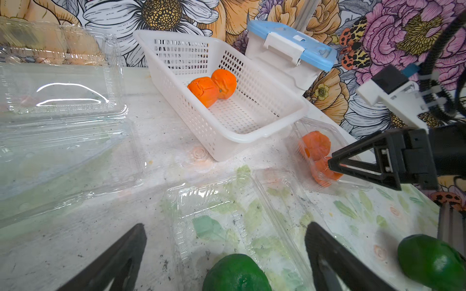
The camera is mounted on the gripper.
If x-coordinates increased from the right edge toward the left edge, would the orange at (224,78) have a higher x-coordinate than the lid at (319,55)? yes
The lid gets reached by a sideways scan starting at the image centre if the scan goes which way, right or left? right
